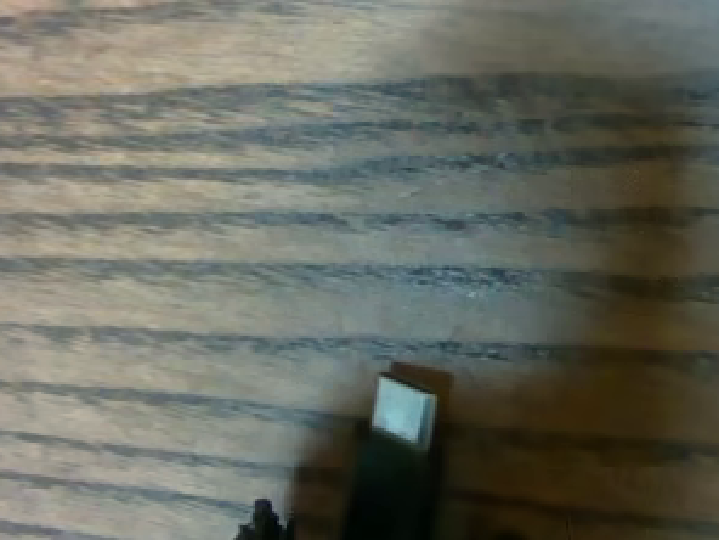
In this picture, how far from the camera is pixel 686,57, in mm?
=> ~85 millimetres
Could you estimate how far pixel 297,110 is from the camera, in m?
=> ~0.098 metres
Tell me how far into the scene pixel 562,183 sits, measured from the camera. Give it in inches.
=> ~3.6 inches
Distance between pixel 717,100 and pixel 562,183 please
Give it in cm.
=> ~1.9 centimetres
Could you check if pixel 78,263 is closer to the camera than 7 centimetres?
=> No
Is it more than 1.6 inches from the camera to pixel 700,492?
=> Yes
